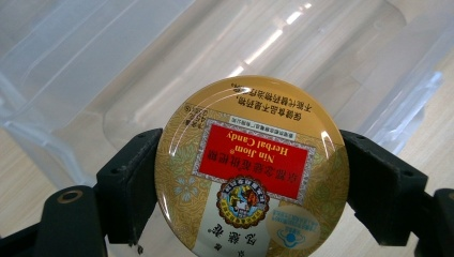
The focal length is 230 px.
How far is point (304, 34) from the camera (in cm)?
24.3
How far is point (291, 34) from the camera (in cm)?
24.3
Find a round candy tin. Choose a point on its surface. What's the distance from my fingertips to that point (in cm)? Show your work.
Where the fingertips would meet: pixel (248, 141), depth: about 11.2 cm
Round candy tin: pixel (251, 175), depth: about 7.8 cm
Ahead = object depth - fingertip depth = 7.8 - 11.2 = -3.4 cm
Right of the fingertips: about -0.2 cm
Down from the fingertips: about 0.9 cm
Distance = sqrt(ahead^2 + right^2 + down^2) = sqrt((-3.4)^2 + (-0.2)^2 + 0.9^2) = 3.5 cm
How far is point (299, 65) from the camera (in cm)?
23.7
